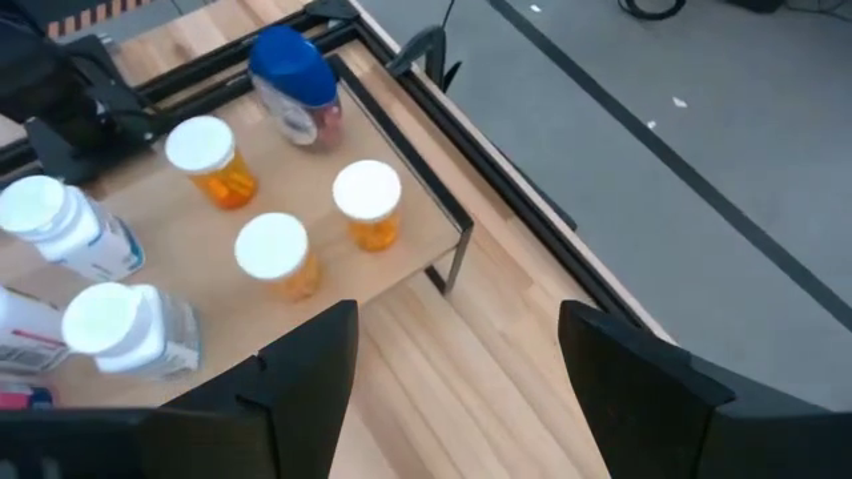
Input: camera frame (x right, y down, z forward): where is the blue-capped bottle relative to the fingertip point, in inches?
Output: [-3.9, -5.2, 7.5]
